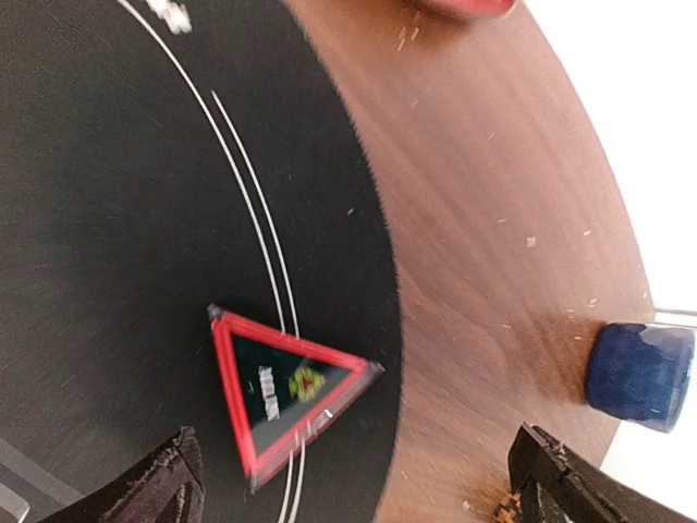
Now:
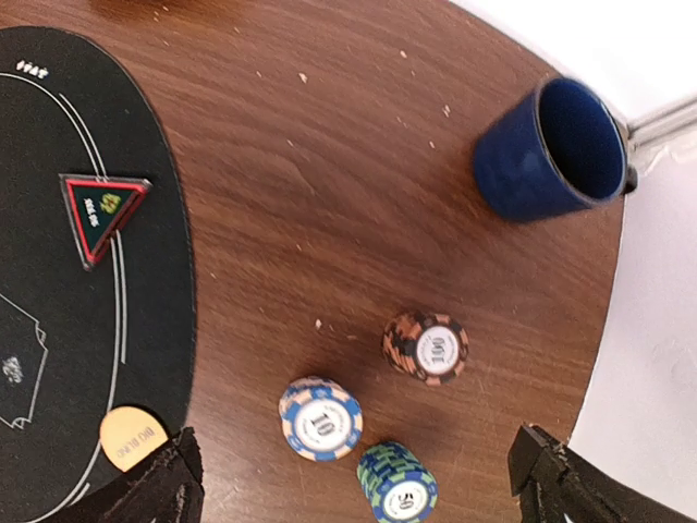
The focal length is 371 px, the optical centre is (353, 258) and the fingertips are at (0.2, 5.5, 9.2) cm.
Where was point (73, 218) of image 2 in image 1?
[233, 399]
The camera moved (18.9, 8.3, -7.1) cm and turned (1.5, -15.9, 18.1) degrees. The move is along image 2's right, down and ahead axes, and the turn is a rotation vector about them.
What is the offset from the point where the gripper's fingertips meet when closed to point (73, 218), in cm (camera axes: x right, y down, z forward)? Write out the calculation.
In image 1: (233, 399)
Lens distortion: too large to triangulate
Estimated depth: about 19.2 cm
Right of the camera: about -18.3 cm
Down from the camera: about -2.6 cm
From the fingertips = (right, down, depth) - fingertips = (-18.3, -2.6, 19.2) - (0.2, 5.5, 9.2) = (-18.5, -8.1, 10.0) cm
Would closing now pinch that exact spot? no
